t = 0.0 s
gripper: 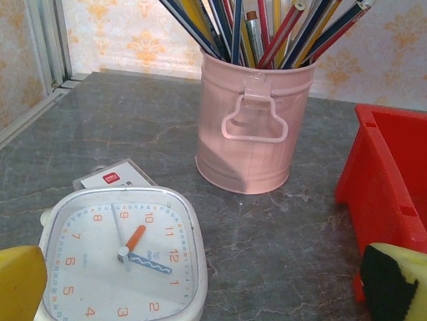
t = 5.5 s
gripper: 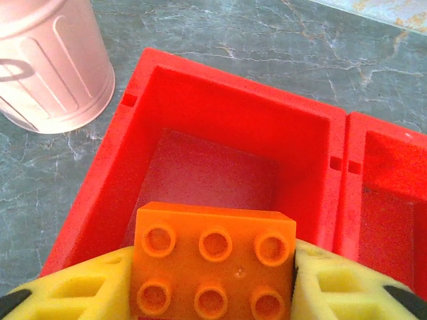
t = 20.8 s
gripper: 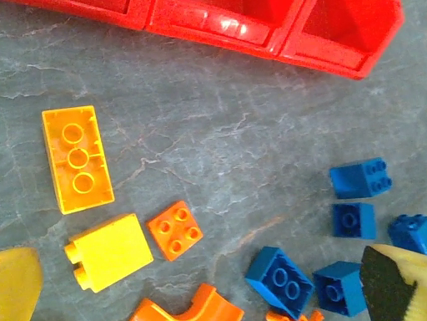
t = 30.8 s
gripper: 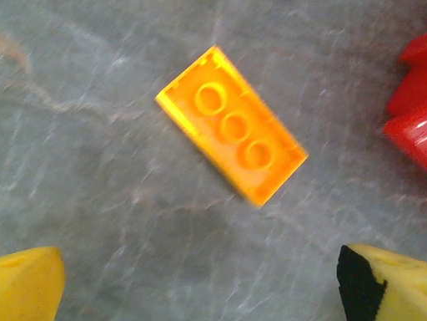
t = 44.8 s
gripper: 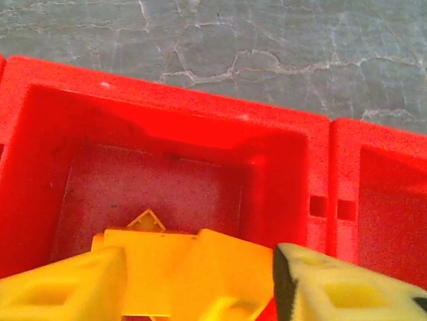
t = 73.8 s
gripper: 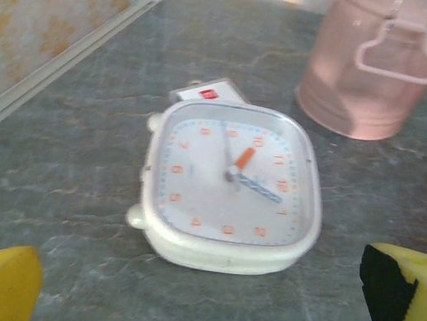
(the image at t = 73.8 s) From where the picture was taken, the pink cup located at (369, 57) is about 21.3 centimeters away.
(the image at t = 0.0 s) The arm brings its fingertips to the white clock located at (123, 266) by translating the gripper 4.1 centimeters left, 6.9 centimeters down and 6.3 centimeters forward.
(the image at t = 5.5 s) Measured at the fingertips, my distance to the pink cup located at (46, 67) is 13.4 centimeters.
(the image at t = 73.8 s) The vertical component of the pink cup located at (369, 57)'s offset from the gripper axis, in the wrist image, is 2.9 centimeters up.
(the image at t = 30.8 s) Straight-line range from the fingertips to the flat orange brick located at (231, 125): 6.3 centimeters.
